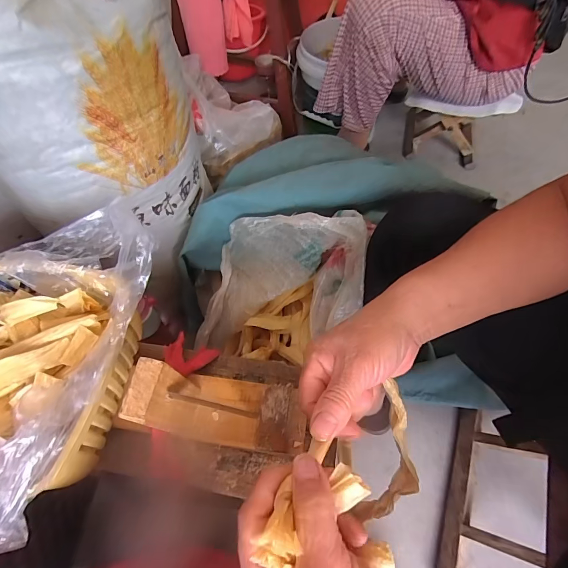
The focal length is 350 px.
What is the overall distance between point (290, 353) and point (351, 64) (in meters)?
0.601

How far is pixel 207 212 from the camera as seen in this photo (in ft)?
1.739

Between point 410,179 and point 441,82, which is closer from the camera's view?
point 410,179

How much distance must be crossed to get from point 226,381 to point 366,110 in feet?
2.378

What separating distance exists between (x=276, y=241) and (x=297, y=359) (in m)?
0.177

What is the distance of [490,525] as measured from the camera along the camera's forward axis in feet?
1.965

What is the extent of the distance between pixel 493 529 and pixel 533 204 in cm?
58.1

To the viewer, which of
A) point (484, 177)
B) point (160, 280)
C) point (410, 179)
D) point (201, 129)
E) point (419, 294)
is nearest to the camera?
point (419, 294)

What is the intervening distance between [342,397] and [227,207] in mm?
374

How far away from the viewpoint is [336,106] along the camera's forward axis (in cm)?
81.7

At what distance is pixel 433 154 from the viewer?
1.070m

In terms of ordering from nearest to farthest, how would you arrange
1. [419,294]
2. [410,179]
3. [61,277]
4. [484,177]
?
[419,294], [61,277], [410,179], [484,177]

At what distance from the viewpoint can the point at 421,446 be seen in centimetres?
65.3

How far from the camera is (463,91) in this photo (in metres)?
0.791

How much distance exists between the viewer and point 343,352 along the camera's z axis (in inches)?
9.88

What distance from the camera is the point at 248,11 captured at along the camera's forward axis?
0.983 m

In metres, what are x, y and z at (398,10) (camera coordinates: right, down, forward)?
(0.207, -0.495, 0.632)

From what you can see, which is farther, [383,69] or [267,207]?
[383,69]

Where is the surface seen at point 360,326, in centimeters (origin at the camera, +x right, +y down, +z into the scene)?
(5.7, 3.2, 25.9)

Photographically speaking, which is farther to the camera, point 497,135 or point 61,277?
point 497,135

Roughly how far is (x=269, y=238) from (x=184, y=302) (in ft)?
0.941

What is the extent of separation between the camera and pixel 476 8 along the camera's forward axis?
0.680m

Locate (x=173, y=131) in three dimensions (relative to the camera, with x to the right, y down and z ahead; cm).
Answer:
(-15.8, -21.8, 49.9)
